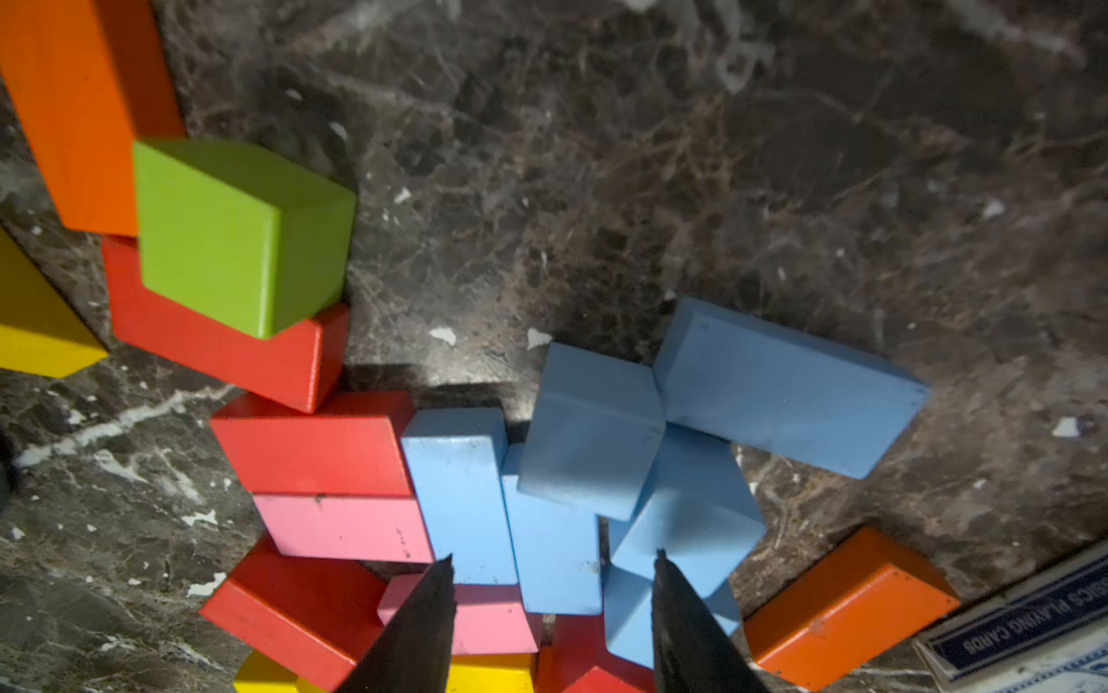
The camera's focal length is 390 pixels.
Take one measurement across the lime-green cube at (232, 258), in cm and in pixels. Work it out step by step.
True span ≈ 4.1 cm
Opposite edges: (223, 323), (249, 144)
Span in pixels = √((249 - 223)² + (323 - 144)²) = 181 px
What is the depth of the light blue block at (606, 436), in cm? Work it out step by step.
True span ≈ 2.9 cm
Opposite edges: (533, 417), (656, 449)
Span in pixels = √((656 - 533)² + (449 - 417)²) = 127 px
Distance = focal length · true span / span in pixels = 390 · 2.9 / 127 = 8.9 cm
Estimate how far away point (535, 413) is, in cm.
9.0
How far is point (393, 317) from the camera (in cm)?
11.7
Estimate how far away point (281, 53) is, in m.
0.092
